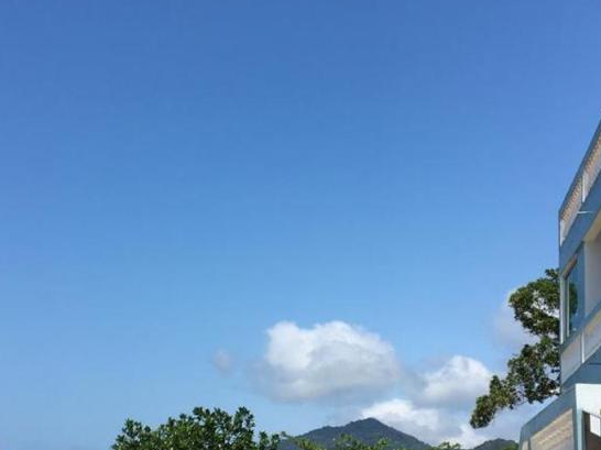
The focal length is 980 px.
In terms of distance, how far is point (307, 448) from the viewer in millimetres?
38836

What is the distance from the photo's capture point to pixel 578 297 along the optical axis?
1921cm

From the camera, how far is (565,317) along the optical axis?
20.8 metres

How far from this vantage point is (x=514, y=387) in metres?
30.3

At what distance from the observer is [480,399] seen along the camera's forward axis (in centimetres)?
3051

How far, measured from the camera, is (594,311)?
16878 mm

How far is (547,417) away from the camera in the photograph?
9342 mm

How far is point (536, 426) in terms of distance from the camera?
9925 millimetres

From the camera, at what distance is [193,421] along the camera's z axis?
2403cm
